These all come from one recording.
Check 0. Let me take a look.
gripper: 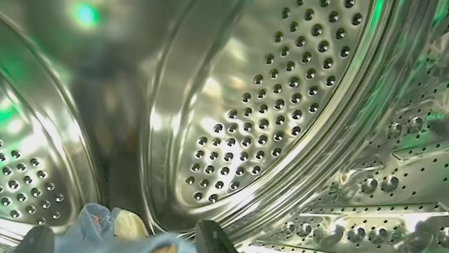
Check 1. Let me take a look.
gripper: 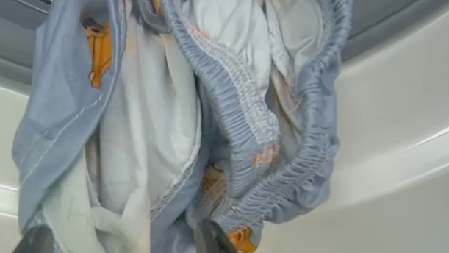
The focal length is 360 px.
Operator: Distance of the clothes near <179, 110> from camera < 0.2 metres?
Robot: yes
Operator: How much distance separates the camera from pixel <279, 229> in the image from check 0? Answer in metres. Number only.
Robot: 0.365
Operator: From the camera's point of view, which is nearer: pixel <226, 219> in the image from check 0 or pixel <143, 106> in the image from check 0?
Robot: pixel <143, 106> in the image from check 0
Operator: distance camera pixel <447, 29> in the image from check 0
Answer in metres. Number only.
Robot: 0.312
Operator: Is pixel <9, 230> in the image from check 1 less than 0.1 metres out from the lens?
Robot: no
